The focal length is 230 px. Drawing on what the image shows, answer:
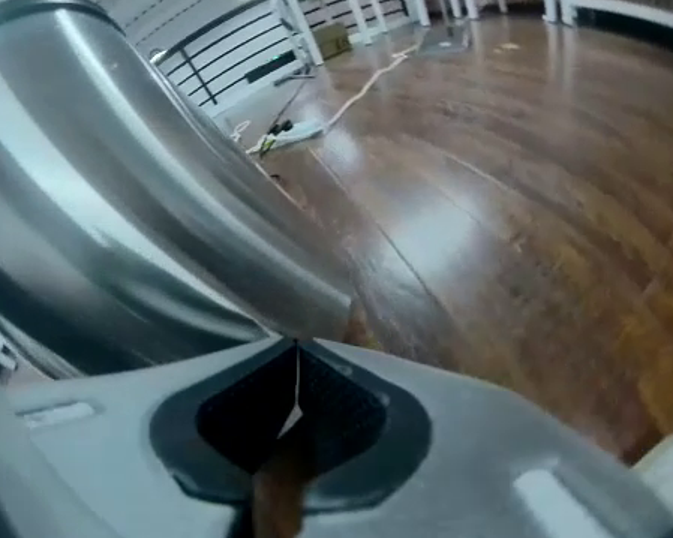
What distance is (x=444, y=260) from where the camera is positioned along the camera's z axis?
0.239 metres

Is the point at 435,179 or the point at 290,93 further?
the point at 290,93

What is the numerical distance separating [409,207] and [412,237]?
5.2cm

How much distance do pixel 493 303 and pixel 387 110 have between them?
0.506m

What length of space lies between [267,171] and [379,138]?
278 millimetres

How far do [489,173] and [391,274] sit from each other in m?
0.206

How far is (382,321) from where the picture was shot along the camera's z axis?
22.8 centimetres

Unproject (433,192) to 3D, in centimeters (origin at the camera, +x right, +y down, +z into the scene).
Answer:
(13.5, -9.9, 29.1)

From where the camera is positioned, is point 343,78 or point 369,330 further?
point 343,78

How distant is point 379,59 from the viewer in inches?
34.43

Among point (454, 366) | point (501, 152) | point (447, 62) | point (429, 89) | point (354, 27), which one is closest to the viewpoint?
point (454, 366)

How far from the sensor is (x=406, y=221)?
283 mm

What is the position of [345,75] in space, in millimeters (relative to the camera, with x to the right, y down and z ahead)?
(81, -938, 873)

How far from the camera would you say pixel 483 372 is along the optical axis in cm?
17.3

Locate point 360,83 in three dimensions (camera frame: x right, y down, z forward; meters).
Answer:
(0.121, -0.707, 0.702)

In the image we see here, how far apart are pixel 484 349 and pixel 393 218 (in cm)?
18.3

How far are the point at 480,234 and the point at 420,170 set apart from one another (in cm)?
14.5

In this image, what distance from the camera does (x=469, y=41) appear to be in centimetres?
65.0

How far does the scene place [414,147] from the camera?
0.359 meters

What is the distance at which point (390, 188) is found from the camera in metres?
0.325

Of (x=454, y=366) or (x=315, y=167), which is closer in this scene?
(x=454, y=366)

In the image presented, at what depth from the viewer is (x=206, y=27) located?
4.279 feet

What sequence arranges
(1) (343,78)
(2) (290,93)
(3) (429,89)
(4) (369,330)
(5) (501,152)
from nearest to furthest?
1. (4) (369,330)
2. (5) (501,152)
3. (3) (429,89)
4. (1) (343,78)
5. (2) (290,93)
